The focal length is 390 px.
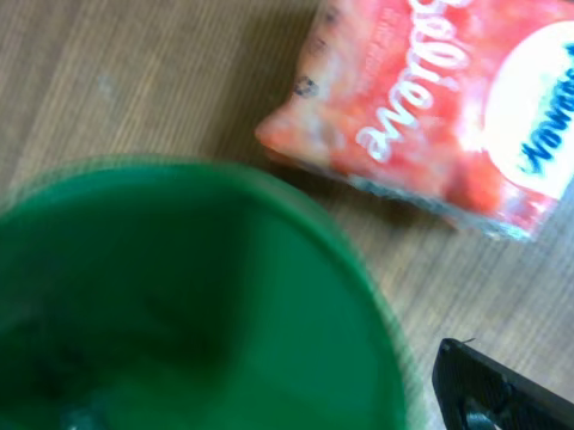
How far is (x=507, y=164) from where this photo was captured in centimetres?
9.1

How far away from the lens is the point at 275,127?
0.098m

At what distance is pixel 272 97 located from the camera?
0.127 m

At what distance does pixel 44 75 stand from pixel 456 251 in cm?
15.2

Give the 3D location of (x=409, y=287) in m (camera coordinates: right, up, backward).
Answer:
(0.039, -0.023, -0.128)

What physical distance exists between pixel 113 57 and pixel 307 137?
81 millimetres

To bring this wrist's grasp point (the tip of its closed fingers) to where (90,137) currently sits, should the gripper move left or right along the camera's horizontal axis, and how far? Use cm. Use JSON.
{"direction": "left", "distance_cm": 5.9}

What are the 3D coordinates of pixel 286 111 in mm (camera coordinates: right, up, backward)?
(0, 26, -97)

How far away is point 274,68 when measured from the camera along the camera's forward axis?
0.126 meters

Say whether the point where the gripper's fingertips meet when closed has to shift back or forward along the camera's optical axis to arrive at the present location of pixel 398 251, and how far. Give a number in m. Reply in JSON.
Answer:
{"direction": "forward", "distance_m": 0.033}

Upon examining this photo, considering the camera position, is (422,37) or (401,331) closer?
(422,37)

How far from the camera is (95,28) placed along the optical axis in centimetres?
12.8

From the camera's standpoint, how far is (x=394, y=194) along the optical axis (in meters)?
0.104

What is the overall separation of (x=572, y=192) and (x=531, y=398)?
80mm

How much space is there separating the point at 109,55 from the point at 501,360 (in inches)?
6.43

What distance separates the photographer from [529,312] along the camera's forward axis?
12.7 cm

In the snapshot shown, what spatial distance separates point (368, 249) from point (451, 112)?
0.052 metres

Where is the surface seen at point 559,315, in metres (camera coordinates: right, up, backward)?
(0.082, -0.031, -0.126)

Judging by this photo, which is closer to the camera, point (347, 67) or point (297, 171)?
point (347, 67)

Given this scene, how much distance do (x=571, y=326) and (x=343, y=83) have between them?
103 mm

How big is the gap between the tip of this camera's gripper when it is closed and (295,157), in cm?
5.1

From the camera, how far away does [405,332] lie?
129 mm

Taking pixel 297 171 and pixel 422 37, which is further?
pixel 297 171

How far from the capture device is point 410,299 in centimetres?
12.8

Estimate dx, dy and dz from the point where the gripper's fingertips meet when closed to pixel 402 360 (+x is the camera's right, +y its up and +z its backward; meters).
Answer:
(0.047, -0.012, -0.035)
